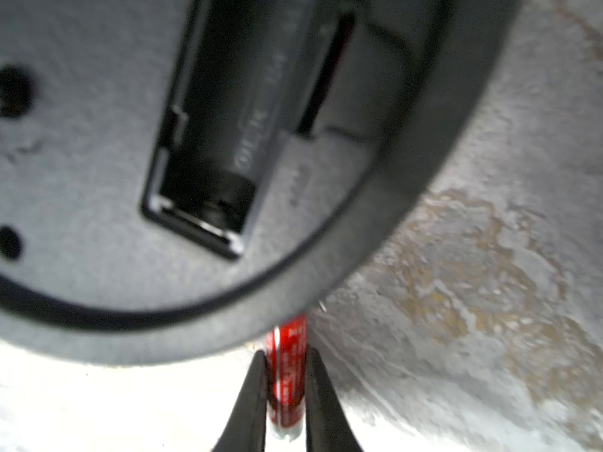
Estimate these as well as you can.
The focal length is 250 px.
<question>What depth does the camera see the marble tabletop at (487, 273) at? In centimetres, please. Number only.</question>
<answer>8.8</answer>
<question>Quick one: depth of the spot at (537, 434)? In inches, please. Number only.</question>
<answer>3.9</answer>
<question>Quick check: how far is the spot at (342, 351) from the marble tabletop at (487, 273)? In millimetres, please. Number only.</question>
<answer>56</answer>
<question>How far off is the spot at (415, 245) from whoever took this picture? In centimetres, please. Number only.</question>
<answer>8.8</answer>
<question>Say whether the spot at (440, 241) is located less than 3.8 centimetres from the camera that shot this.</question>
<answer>No</answer>
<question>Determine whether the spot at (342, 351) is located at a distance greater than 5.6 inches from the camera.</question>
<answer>No</answer>
